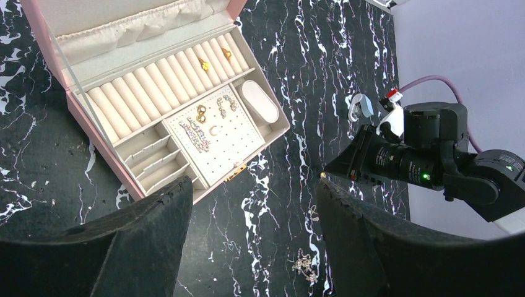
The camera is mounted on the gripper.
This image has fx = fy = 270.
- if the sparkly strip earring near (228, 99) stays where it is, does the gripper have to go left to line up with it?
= yes
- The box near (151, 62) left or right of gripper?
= left
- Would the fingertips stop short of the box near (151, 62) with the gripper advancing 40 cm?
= no
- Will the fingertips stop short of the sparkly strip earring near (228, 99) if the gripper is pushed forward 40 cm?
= no
